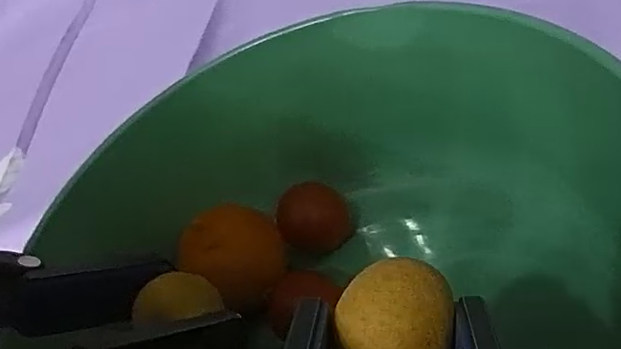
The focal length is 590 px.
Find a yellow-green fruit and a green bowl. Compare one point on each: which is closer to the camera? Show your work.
Yellow-green fruit: at (396, 307), depth ≈ 10.9 cm
Green bowl: at (486, 143), depth ≈ 21.0 cm
Depths: 10.9 < 21.0
Closer: yellow-green fruit
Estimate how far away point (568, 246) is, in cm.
19.2
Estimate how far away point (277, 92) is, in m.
0.22
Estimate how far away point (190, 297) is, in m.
0.15
